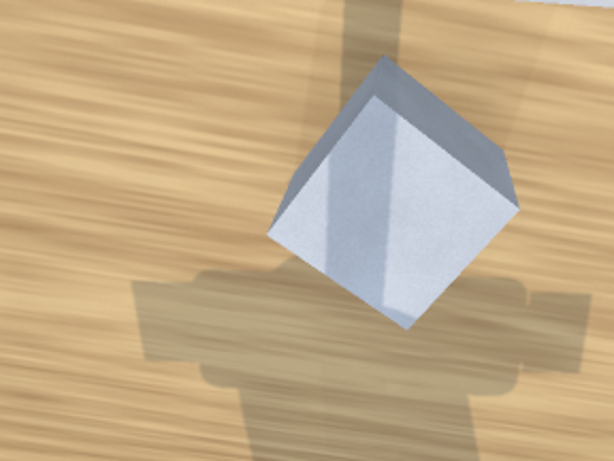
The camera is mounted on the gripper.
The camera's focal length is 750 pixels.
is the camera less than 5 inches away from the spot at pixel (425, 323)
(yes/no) no
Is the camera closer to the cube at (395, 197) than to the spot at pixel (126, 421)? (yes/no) yes
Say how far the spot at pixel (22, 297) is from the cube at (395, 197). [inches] 5.7 inches
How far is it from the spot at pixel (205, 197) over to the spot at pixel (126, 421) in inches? 3.8 inches
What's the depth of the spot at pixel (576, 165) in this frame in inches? 8.6 inches
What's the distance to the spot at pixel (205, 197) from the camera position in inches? 9.4 inches
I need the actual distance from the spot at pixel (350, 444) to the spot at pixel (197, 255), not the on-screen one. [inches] 3.6 inches
